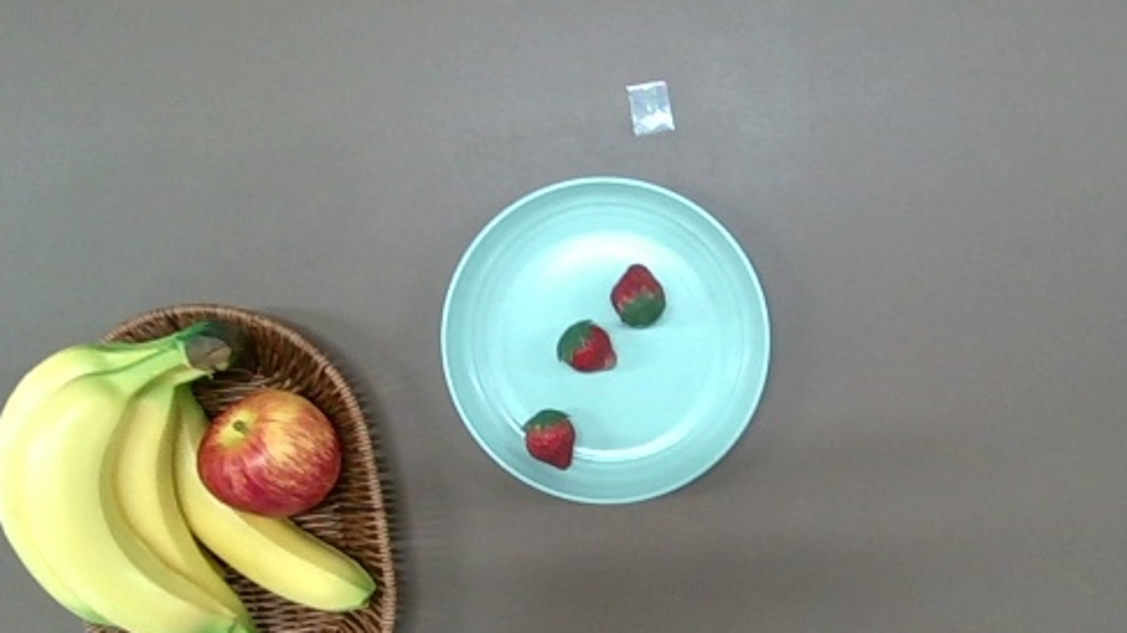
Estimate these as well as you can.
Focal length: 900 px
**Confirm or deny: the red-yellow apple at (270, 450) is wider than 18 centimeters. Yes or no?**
No.

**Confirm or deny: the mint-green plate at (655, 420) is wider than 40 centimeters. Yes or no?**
No.

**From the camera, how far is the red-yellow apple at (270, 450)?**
50.8 centimeters.

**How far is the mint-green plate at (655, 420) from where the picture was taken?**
56.3 centimeters.

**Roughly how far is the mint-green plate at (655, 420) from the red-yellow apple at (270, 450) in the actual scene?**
22.6 centimeters.

